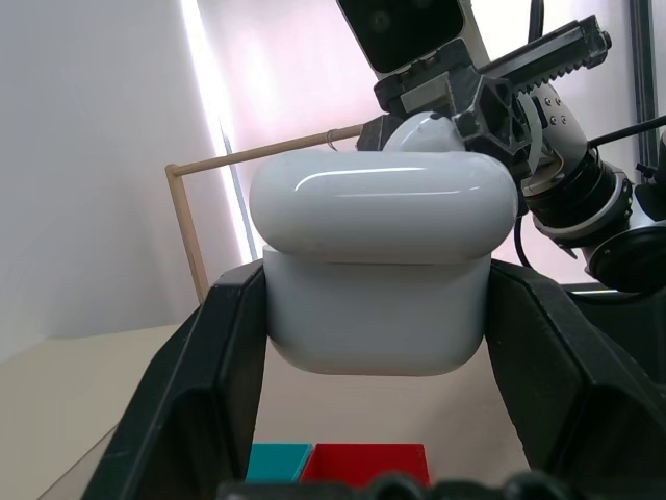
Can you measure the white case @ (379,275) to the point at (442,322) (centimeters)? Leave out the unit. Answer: 1.7
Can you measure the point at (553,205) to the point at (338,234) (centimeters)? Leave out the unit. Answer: 25.5
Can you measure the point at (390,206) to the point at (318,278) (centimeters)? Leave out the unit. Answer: 2.3
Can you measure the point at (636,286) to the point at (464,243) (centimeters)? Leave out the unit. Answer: 29.8
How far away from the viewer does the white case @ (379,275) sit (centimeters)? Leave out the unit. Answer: 8.5
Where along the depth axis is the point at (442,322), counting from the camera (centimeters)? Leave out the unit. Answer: 8.6
